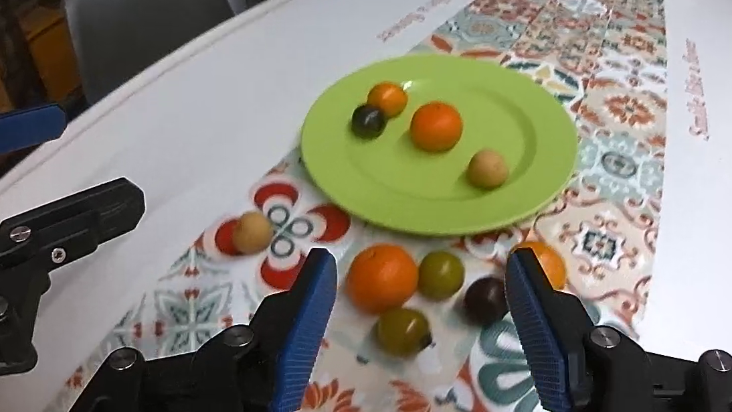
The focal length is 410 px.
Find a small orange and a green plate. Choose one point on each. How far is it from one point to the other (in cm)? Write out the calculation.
Small orange: at (383, 275), depth ≈ 20.6 cm
Green plate: at (387, 181), depth ≈ 29.5 cm
Gap in the image plane ≈ 4.2 cm
Depth gap = 29.5 − 20.6 = 8.9 cm
Total distance = √(gap in the image plane² + depth gap²) = √(4.2² + 8.9²) = 9.8 cm
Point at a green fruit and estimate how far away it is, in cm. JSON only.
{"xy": [442, 269], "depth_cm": 22.2}
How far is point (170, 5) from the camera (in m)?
0.748
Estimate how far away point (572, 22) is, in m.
0.535
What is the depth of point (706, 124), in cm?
36.1
